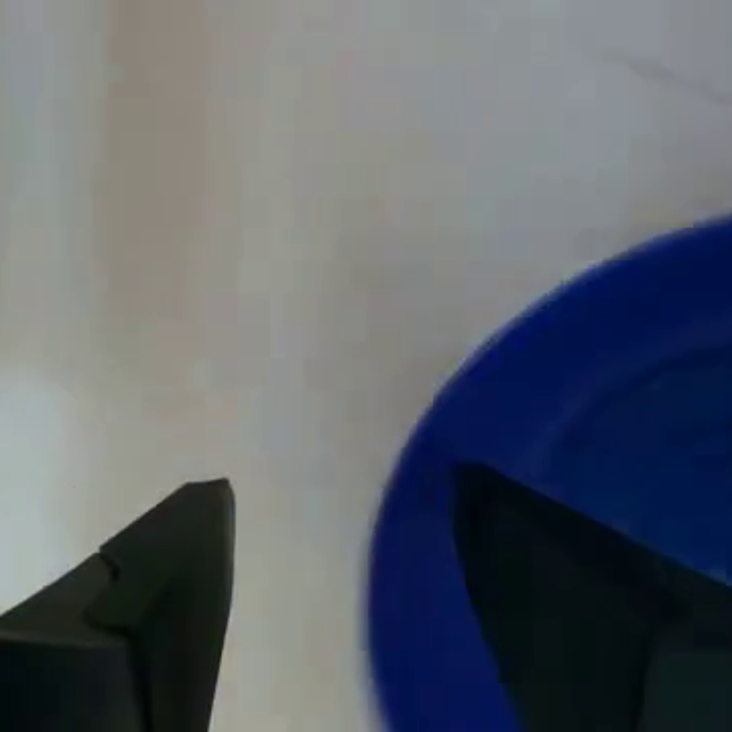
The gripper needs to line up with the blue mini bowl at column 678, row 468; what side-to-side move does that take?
It's 6.2 centimeters to the right.
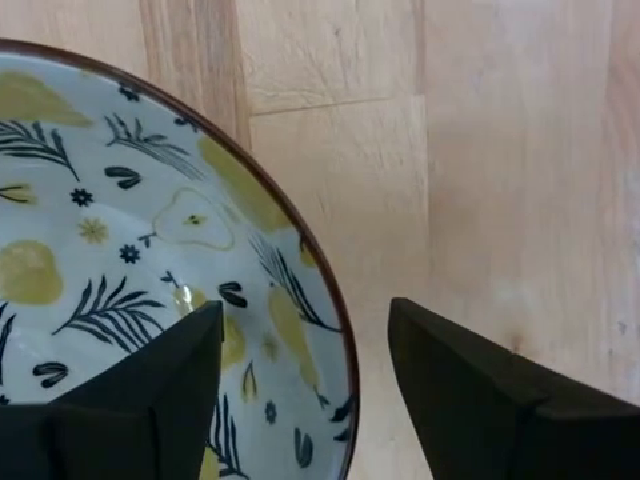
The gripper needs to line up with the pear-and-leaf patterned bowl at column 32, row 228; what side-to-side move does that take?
It's 7.2 centimeters to the left.
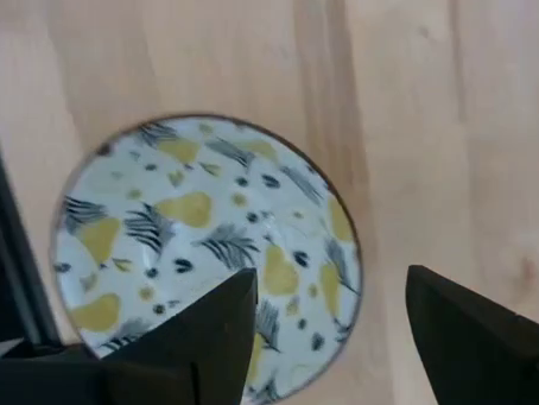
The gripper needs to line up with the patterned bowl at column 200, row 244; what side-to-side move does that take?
It's 5.5 centimeters to the left.
